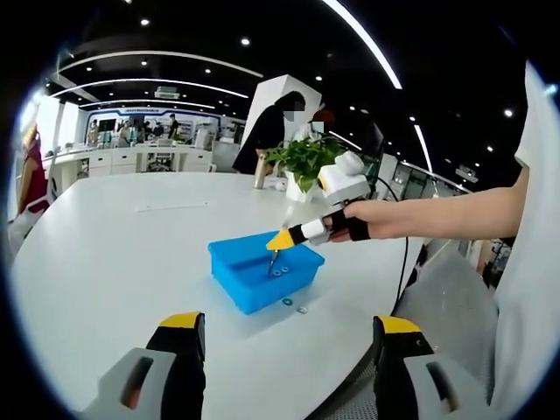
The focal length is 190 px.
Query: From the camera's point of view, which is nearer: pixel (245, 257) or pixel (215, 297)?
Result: pixel (215, 297)
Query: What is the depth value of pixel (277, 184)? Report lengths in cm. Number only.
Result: 100.8
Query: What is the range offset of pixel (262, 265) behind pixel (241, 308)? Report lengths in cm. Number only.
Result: 11.3
